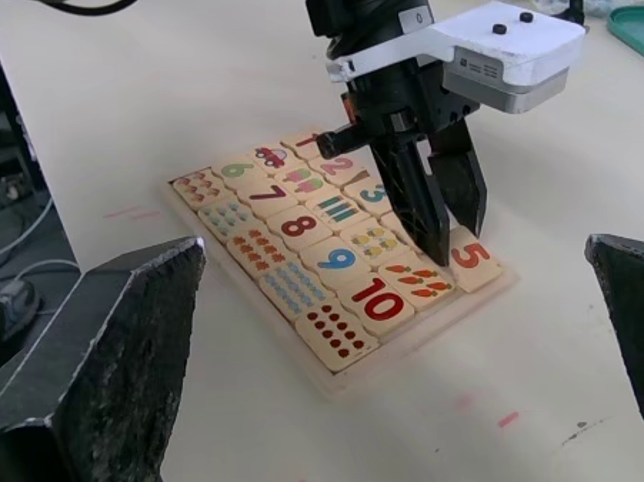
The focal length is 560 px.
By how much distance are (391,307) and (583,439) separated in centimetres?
10.4

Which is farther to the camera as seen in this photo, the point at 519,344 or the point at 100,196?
the point at 100,196

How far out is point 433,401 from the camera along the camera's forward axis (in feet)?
0.812

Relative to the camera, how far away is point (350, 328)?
273 mm

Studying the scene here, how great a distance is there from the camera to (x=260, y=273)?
0.991ft

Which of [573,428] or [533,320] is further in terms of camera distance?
[533,320]

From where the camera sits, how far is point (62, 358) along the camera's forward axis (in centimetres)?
6.2

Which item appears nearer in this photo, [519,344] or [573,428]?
[573,428]

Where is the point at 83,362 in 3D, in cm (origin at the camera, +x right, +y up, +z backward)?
(-2.6, -1.3, -6.2)

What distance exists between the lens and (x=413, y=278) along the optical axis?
0.297m

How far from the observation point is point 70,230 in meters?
0.338

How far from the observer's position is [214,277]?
30.5cm

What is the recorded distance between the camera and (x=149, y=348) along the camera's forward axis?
3.07 inches

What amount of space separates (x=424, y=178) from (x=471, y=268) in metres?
0.062

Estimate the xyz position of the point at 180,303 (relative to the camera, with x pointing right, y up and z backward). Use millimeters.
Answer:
(-23, -10, -93)

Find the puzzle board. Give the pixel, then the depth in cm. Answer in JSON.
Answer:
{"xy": [327, 380], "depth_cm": 25.6}

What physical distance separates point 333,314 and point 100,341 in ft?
0.717
